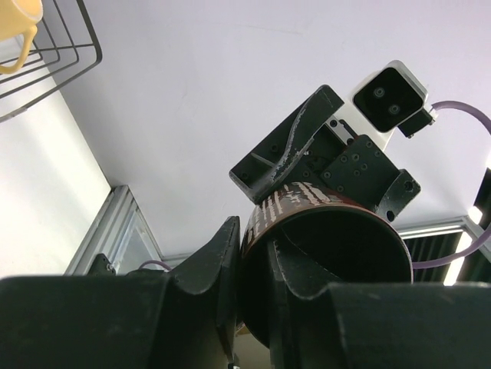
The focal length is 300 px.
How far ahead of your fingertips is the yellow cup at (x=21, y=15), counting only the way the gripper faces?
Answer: ~26.2 centimetres
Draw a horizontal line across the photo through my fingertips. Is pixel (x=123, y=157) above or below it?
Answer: above
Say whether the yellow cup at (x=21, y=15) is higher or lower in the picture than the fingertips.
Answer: higher
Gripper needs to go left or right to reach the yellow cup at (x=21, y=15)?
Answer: left
